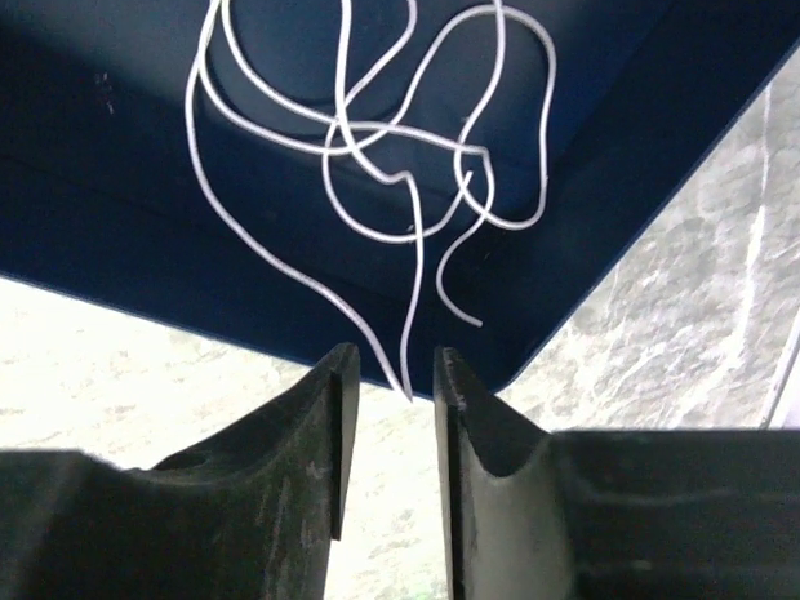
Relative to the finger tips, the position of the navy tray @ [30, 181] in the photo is higher.
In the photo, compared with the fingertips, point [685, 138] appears higher.
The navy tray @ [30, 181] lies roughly 12 centimeters from the fingertips.
